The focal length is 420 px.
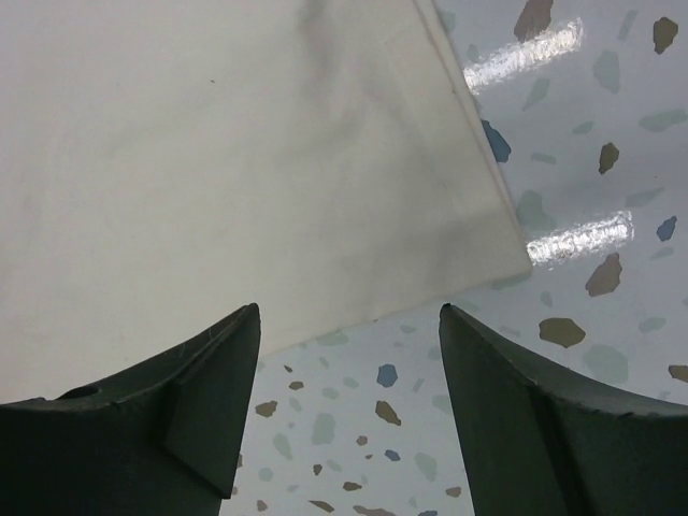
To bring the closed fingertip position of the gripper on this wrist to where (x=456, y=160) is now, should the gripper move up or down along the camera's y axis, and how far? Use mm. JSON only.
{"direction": "up", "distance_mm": 67}

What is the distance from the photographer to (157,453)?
0.072 metres

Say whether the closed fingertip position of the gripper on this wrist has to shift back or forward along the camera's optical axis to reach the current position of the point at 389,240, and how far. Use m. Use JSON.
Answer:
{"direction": "forward", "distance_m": 0.071}

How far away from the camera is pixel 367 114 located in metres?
0.204

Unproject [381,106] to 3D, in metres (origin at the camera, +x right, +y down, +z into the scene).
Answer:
(0.014, -0.075, 0.202)

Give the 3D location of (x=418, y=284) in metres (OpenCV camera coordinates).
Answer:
(0.035, 0.010, 0.223)

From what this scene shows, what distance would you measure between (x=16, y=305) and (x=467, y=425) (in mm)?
353

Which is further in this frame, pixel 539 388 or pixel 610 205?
pixel 610 205

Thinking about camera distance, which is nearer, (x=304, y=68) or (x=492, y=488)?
(x=492, y=488)

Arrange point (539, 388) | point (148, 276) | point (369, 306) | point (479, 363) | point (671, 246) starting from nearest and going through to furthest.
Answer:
point (539, 388) < point (479, 363) < point (671, 246) < point (369, 306) < point (148, 276)

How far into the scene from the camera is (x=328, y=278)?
0.237 meters

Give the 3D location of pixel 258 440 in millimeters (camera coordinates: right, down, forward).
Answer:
(-65, 121, 290)

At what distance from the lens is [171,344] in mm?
286

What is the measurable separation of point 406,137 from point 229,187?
0.103 meters

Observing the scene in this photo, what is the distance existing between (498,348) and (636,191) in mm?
132

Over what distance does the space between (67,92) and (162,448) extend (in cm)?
26.0

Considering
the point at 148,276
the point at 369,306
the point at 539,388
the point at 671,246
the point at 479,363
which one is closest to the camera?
the point at 539,388

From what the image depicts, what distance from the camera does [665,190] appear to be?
17.9cm

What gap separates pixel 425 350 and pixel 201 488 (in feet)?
0.523

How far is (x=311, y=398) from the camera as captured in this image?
0.266 metres

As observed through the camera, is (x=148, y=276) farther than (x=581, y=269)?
Yes

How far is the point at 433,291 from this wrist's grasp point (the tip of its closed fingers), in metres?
0.085

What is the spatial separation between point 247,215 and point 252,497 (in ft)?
0.694

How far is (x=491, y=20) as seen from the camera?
7.02 inches

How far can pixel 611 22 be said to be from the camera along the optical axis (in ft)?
0.548

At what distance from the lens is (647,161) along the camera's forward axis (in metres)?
0.178

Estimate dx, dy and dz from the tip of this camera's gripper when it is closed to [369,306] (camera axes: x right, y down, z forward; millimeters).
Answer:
(11, 6, 86)
